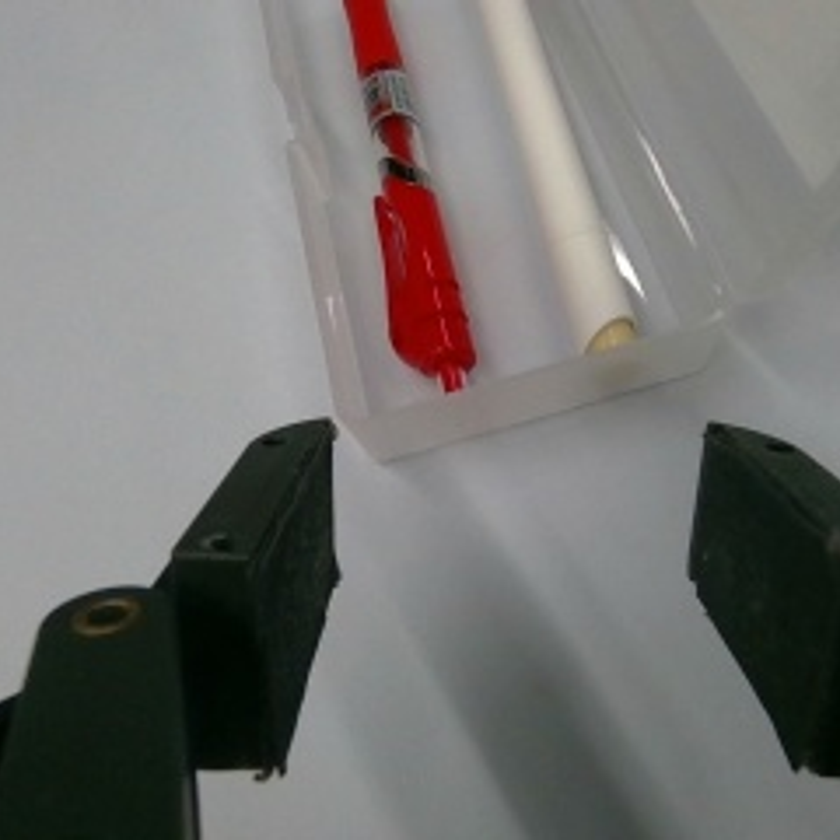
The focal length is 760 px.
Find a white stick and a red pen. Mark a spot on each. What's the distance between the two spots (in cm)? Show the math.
White stick: at (603, 323), depth ≈ 14.4 cm
Red pen: at (428, 330), depth ≈ 15.3 cm
Difference across the image ≈ 3.3 cm
Depth difference = 15.3 − 14.4 = 0.9 cm
Distance = √(difference across the image² + depth difference²) = √(3.3² + 0.9²) = 3.4 cm
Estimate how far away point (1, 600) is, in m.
0.153
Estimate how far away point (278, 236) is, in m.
0.182
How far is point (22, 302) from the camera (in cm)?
18.7
